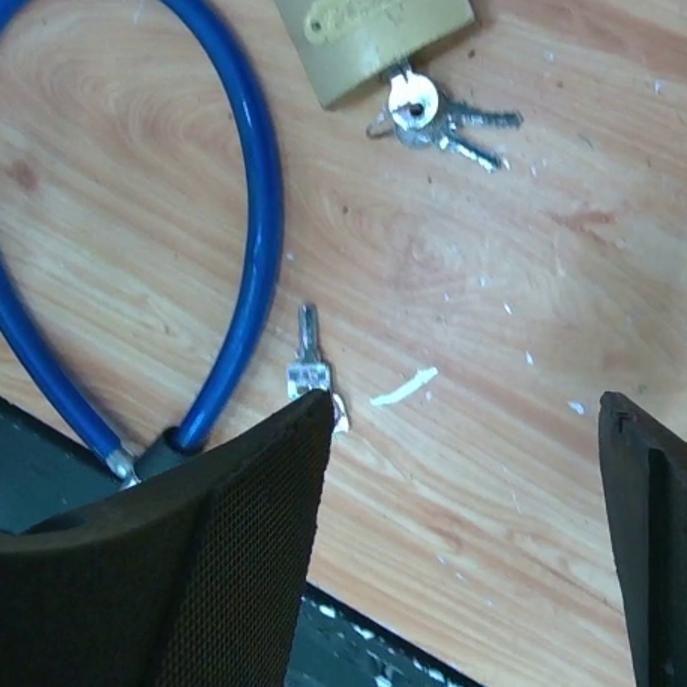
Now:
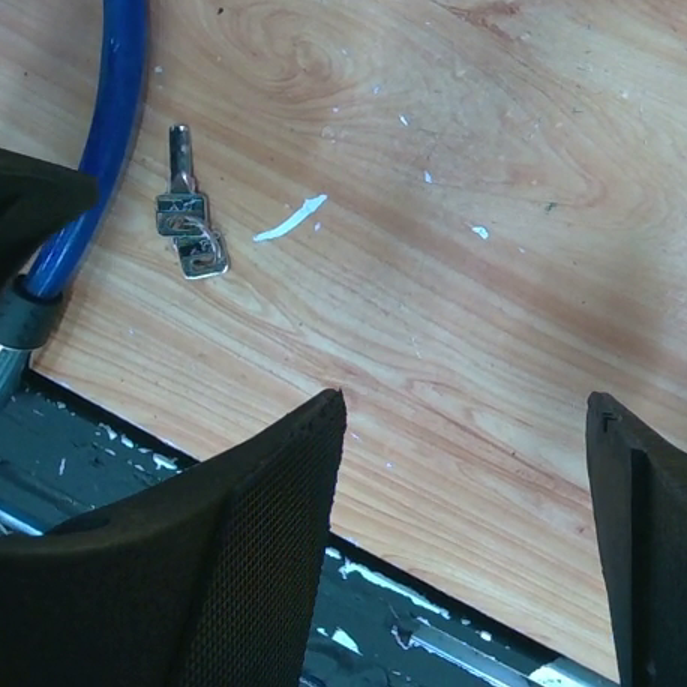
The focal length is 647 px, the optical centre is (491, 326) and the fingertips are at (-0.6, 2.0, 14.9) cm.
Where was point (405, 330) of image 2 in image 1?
[506, 488]
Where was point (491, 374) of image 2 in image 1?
[585, 530]
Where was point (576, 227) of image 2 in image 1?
[665, 407]
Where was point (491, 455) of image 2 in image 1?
[584, 600]
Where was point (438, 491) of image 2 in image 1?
[535, 628]
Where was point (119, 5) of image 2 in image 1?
[260, 207]
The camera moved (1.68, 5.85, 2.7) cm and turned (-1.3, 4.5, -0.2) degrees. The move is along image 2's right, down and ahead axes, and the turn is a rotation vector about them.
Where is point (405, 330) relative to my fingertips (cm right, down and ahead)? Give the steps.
Same point in image 1: (506, 488)
Lens distortion: small
Corrected for the turn = (506, 488) rotated by (1.3, -4.5, 0.2) degrees = (455, 473)
Shift in y = 473 - 330 = 143 px
Pixels from centre = 473 - 326 = 147 px
Depth = (focal length * move down - pixels from centre * move ahead) / shift = (647 * 5.85 - 147 * 2.7) / 143 = (3784.95 - 396.9) / 143 = 3388.05 / 143 = 23.7 cm
Right of the camera = (x - centre x) * depth / focal length = (405 - 491) * 23.7 / 647 = -3.2 cm
Down from the camera = (y - centre y) * depth / focal length = (330 - 326) * 23.7 / 647 = 0.1 cm
From the fingertips = (right, down, depth) - fingertips = (-3.2, 0.1, 23.7) - (-0.6, 2.0, 14.9) = (-2.6, -1.9, 8.8) cm
Between the fingers? no
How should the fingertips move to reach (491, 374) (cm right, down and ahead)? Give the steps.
Same point in image 1: (585, 530)
Lens distortion: small
Corrected for the turn = (585, 530) rotated by (1.3, -4.5, 0.2) degrees = (532, 513)
Shift in y = 513 - 374 = 139 px
Pixels from centre = 513 - 326 = 187 px
Depth = (focal length * move down - pixels from centre * move ahead) / shift = (647 * 5.85 - 187 * 2.7) / 139 = (3784.95 - 504.9) / 139 = 3280.05 / 139 = 23.6 cm
Right of the camera = (x - centre x) * depth / focal length = (491 - 491) * 23.6 / 647 = 0.0 cm
Down from the camera = (y - centre y) * depth / focal length = (374 - 326) * 23.6 / 647 = 1.8 cm
From the fingertips = (right, down, depth) - fingertips = (0.0, 1.8, 23.6) - (-0.6, 2.0, 14.9) = (0.6, -0.2, 8.7) cm
Between the fingers? no
